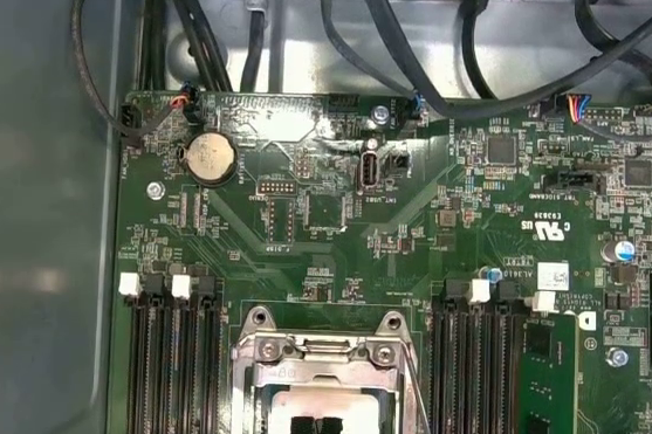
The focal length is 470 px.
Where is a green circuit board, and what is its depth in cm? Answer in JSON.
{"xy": [516, 197], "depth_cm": 19.4}
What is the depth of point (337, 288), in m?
0.194
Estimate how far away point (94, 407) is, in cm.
18.6
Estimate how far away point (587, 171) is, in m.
0.192
